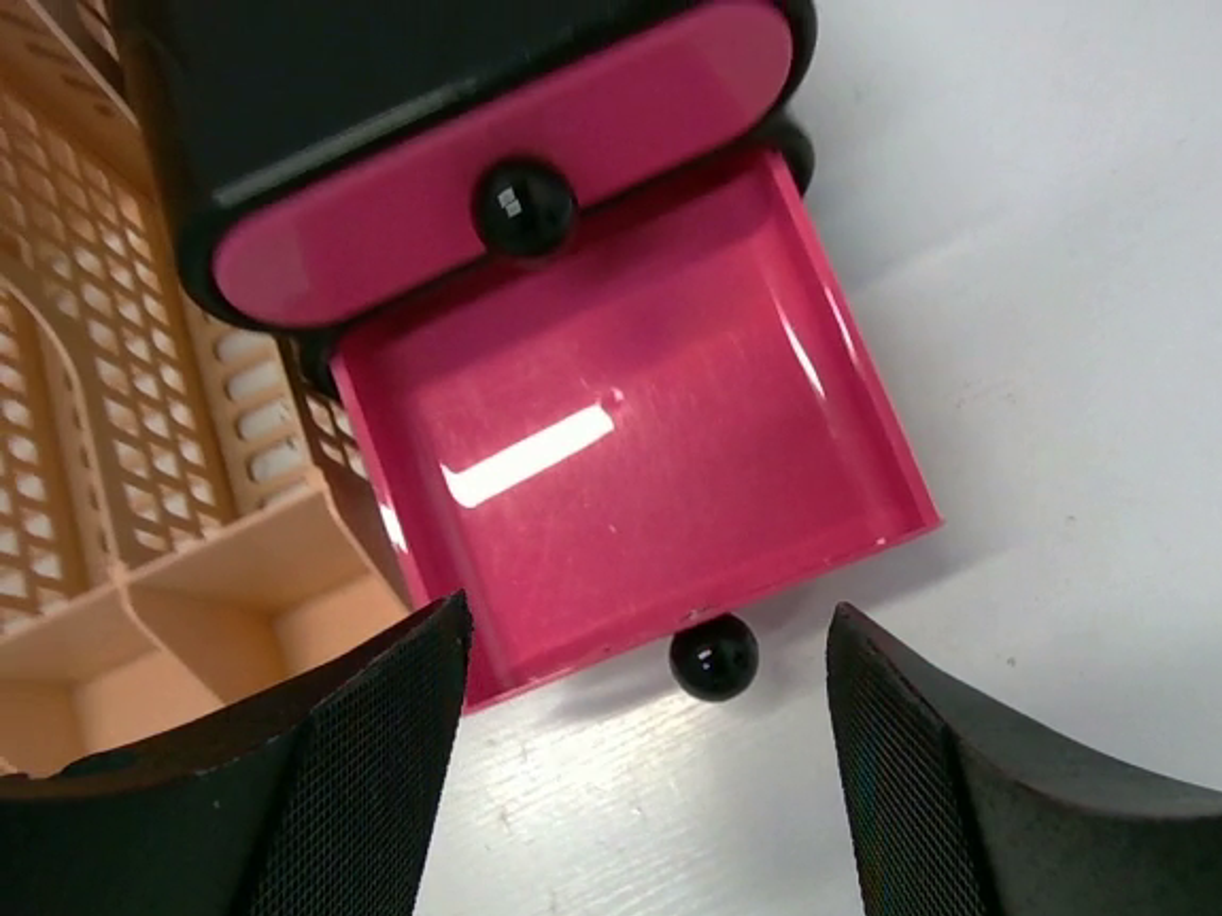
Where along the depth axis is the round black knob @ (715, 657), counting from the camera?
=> approx. 0.276 meters
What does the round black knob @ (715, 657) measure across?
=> approx. 0.029 meters
